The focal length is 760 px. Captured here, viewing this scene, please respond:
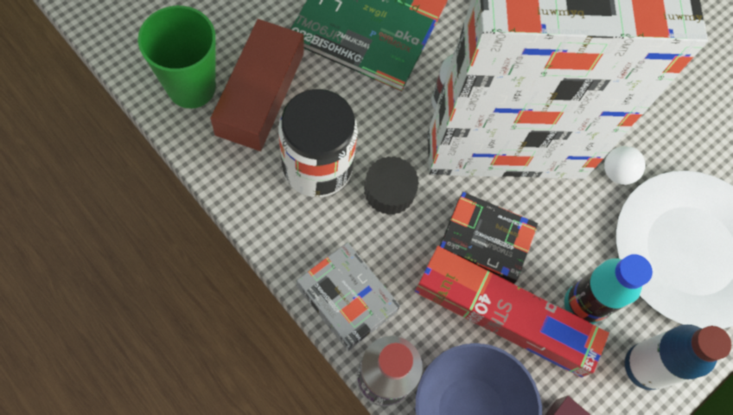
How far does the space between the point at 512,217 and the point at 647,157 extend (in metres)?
0.196

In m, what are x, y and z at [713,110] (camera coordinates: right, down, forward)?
(0.415, -0.116, 0.908)

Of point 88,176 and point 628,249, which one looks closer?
point 628,249

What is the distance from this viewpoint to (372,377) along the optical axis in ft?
2.236

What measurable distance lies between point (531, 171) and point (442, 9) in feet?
0.778

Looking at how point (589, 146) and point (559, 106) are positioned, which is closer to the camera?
point (559, 106)

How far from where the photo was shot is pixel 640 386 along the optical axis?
0.781 m

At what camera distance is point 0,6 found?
170.6cm

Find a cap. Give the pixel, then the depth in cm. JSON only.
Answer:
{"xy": [391, 185], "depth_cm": 81.4}

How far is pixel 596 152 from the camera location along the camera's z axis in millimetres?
797

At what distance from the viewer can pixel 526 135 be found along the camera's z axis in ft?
2.483

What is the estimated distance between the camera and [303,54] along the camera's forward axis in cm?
89.4

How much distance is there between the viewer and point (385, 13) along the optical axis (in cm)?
90.8

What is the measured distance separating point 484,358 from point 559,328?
0.082 metres

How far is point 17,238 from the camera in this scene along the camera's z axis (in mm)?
1526

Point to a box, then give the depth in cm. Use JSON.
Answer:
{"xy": [489, 236], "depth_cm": 80.3}

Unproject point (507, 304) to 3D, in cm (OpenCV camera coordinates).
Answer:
(14.3, 9.8, 76.8)

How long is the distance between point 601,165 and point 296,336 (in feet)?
2.640

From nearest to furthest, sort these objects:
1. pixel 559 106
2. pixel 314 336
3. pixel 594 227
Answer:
pixel 559 106
pixel 314 336
pixel 594 227

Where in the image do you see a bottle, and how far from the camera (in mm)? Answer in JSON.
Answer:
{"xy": [608, 288], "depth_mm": 709}
